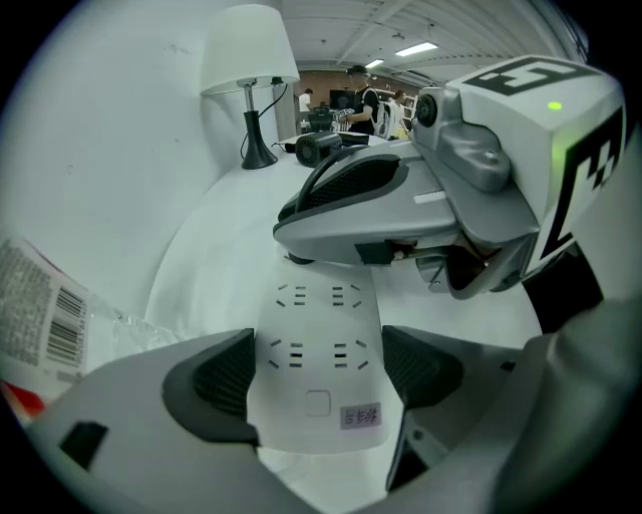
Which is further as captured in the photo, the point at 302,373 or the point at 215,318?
the point at 215,318

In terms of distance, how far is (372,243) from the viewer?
0.066m

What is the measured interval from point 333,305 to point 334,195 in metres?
0.082

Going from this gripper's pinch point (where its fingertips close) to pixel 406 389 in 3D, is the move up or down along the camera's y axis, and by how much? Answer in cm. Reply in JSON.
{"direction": "down", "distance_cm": 1.7}

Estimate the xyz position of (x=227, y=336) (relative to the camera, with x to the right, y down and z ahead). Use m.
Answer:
(-0.054, 0.045, 0.073)

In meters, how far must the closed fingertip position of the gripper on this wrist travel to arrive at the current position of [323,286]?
0.032

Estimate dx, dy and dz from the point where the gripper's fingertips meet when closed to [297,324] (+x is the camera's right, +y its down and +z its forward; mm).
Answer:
(-26, -5, -5)

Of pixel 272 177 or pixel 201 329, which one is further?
pixel 272 177

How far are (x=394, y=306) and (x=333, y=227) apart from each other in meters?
0.113

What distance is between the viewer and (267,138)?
64.3 centimetres

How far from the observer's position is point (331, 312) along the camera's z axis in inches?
4.17

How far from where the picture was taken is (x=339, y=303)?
109 mm

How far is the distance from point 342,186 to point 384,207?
53 mm

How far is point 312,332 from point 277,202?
0.204 metres

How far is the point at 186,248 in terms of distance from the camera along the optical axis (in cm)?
17.2

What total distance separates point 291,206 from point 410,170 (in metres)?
0.082

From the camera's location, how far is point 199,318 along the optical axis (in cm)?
12.0

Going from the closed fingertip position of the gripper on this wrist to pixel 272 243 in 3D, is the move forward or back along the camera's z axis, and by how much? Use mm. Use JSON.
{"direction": "forward", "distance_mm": 68}

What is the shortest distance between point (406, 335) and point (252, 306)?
127 mm

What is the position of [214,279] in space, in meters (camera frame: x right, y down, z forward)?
(-0.119, 0.024, 0.146)

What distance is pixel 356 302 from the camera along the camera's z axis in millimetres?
108

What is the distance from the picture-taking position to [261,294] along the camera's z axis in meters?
0.139

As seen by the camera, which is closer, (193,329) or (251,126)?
(193,329)

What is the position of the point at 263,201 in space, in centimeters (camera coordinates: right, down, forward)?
(-9.7, -9.4, 23.2)

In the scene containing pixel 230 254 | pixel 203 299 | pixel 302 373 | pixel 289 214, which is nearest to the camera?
pixel 302 373

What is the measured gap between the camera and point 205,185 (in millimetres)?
256

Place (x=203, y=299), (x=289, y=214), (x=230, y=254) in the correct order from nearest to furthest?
(x=289, y=214) → (x=203, y=299) → (x=230, y=254)
